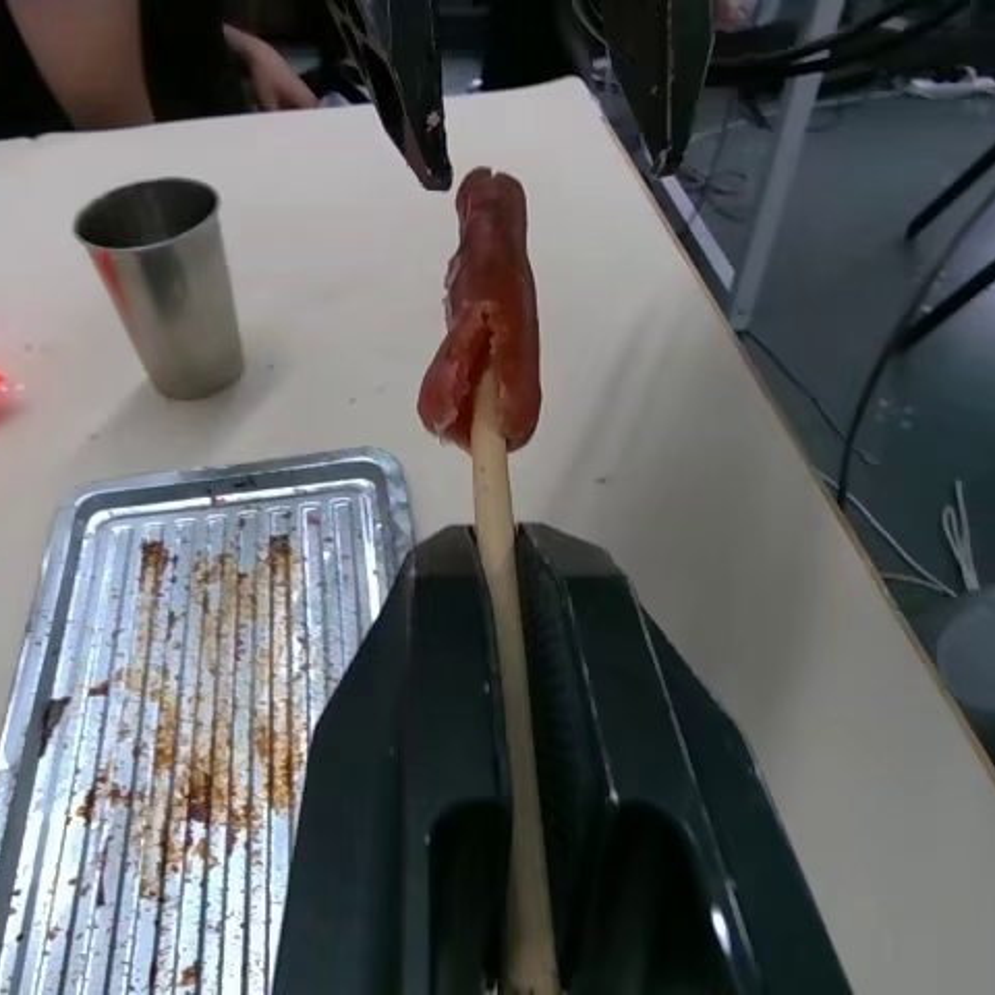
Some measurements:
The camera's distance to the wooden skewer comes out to 0.100 meters.
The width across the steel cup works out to 0.051 meters.
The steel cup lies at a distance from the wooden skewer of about 0.270 meters.
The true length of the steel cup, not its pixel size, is 0.096 meters.
